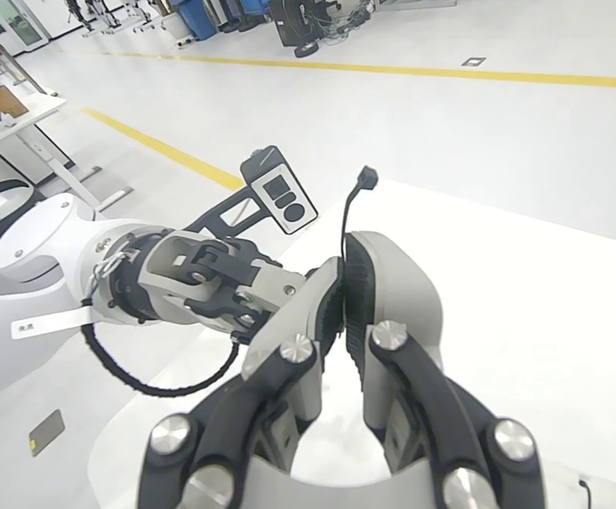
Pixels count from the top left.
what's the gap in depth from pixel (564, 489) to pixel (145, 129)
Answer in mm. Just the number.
3183
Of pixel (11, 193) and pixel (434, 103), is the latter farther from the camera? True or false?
False.
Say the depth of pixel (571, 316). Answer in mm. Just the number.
347
